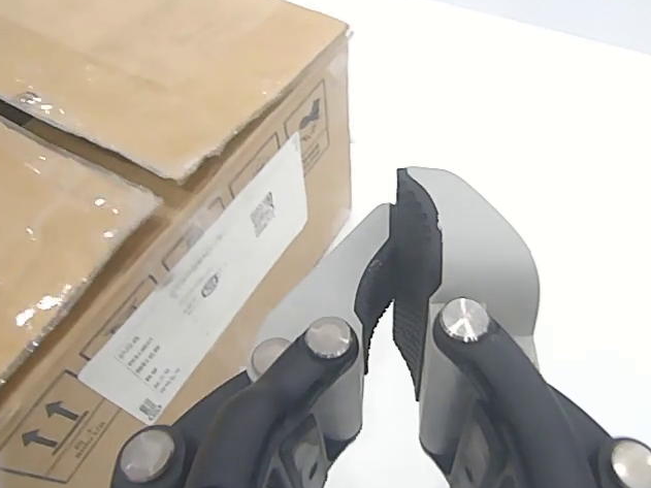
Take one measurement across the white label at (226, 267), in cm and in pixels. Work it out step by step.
Real span ≈ 12.6 cm
Edge pixels: (112, 402), (303, 178)
Span in pixels = √((303 − 112)² + (402 − 178)²) = 294 px
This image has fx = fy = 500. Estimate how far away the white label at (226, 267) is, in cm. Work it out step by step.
Depth = focal length × real span ÷ span in pixels = 500 × 12.6 ÷ 294 = 21.4 cm
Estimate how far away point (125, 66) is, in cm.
20.1
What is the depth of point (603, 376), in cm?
30.6
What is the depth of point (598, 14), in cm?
158.0
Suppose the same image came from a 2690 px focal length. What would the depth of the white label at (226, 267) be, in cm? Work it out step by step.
Depth = focal length × real span ÷ span in pixels = 2690 × 12.6 ÷ 294 = 115.3 cm
